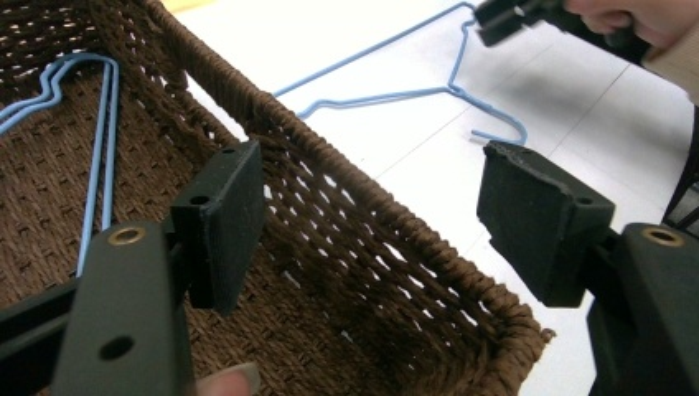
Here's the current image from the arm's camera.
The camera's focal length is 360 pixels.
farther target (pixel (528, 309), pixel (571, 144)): pixel (571, 144)
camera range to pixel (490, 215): 11.1 cm
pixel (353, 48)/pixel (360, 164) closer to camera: pixel (360, 164)
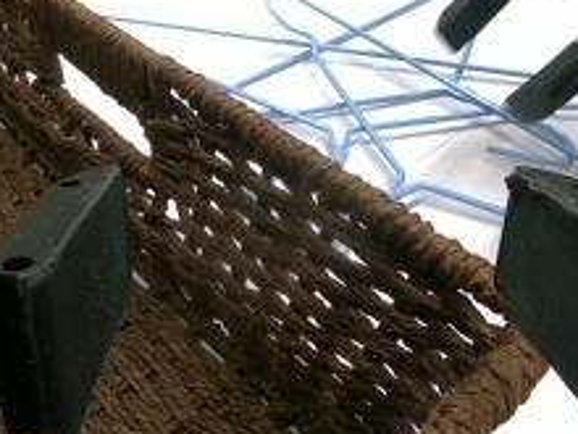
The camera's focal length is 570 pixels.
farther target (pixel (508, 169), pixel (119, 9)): pixel (119, 9)
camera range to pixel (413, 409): 15.9 cm
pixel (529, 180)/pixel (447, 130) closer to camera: pixel (529, 180)
